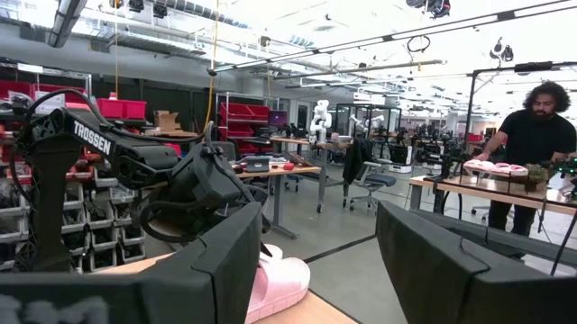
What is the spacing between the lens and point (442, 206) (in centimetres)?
285.9

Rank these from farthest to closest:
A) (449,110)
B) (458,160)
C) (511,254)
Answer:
(449,110) → (458,160) → (511,254)

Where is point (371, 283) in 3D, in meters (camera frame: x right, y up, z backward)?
(0.685, -1.004, -2.414)

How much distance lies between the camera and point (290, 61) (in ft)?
18.774

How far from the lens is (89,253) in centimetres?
205.0

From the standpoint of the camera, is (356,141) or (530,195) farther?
(356,141)

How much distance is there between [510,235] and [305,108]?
4384 mm

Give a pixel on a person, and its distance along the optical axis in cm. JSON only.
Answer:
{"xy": [532, 135], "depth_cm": 239.5}

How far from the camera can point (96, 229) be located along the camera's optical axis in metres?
2.121

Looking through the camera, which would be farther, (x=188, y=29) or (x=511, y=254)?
(x=188, y=29)

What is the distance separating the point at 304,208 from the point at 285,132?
4.915 feet

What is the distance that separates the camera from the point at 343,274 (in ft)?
8.271

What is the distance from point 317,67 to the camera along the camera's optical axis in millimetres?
5666

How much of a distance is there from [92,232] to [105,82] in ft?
12.066

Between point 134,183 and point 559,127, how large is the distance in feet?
10.120

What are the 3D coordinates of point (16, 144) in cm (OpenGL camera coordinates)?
(-44.2, 3.1, -46.6)

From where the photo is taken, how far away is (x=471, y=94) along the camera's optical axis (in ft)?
9.724

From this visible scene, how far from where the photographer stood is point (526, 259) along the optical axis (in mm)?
2146
